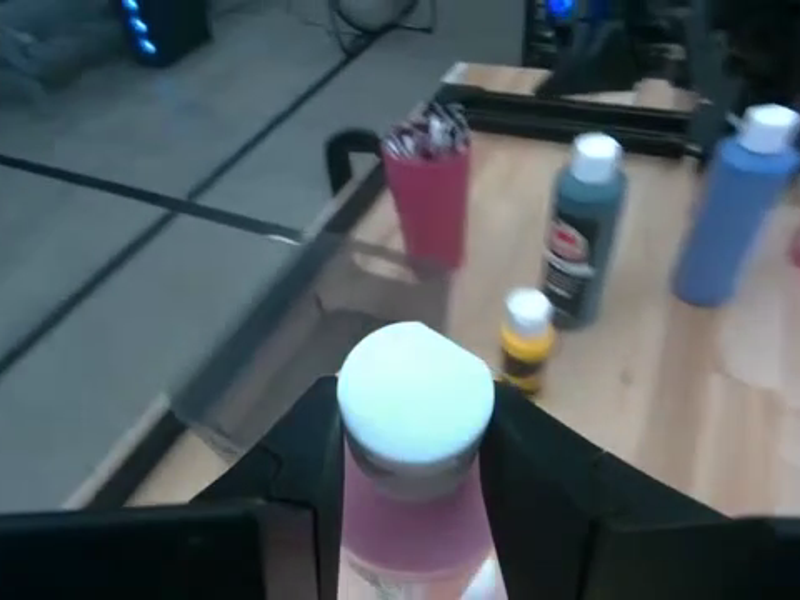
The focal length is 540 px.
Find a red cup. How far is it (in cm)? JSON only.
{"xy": [425, 182], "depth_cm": 44.6}
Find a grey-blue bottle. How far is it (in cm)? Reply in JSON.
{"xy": [592, 180], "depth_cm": 36.2}
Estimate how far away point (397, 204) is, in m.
0.485
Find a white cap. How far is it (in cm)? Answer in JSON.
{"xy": [414, 380], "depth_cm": 9.2}
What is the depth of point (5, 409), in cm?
157.3
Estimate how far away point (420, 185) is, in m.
0.450
